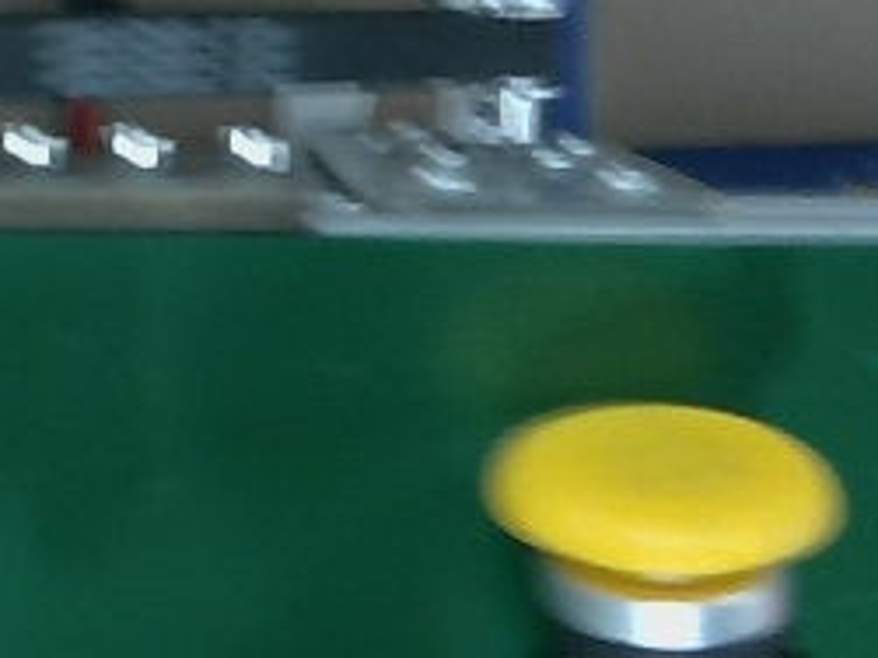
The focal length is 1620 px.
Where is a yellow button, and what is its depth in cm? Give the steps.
Position in the image: (673, 498)
Edges: (484, 477), (842, 513)
Size in the image = √((842 - 484)² + (513 - 477)²) = 360 px
Actual size ≈ 4.6 cm
Depth = focal length · actual size / size in the image = 1620 · 4.6 / 360 = 20.7 cm
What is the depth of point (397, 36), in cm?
22.8
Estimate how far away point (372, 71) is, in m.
0.225
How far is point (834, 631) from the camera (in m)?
0.223
